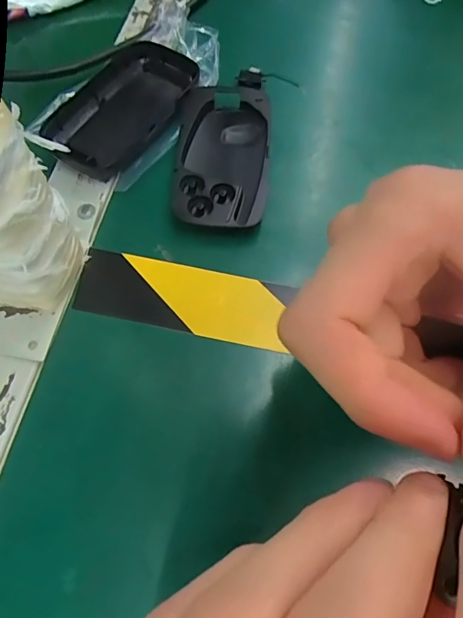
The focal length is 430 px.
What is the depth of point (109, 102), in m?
0.278
